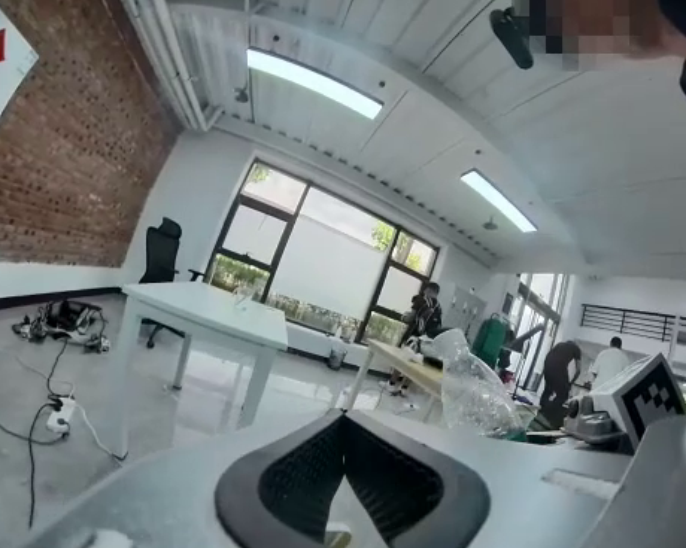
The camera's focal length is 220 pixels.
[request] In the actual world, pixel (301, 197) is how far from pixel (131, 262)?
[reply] 2.59 m.
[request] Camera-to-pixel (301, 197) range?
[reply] 3.33 m.
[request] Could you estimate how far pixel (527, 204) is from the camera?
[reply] 2.29 m.
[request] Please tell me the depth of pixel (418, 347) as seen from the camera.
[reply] 1.48 m.
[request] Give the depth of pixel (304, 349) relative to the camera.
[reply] 3.09 m.
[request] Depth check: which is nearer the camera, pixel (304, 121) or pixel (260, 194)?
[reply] Pixel (304, 121).
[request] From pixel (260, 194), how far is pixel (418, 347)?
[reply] 2.97 m.
